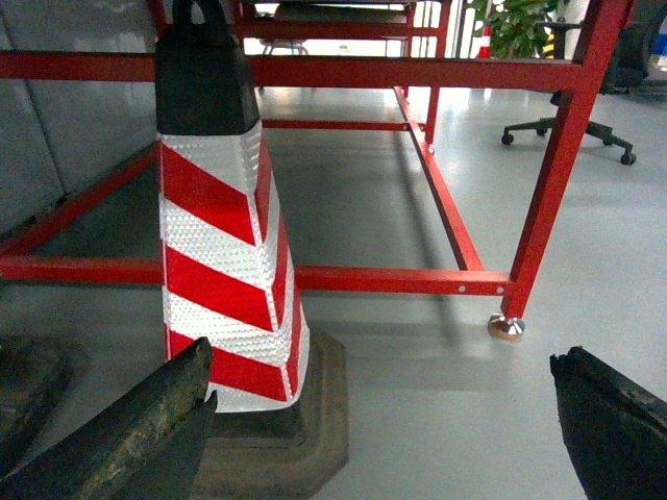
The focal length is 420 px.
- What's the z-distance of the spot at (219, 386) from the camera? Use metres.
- 0.599m
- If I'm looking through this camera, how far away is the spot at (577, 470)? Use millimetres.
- 93mm
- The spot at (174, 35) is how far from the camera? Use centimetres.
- 45.0cm
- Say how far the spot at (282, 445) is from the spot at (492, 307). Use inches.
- 23.7in
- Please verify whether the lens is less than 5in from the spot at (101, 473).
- yes
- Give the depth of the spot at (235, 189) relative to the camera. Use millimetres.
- 491mm
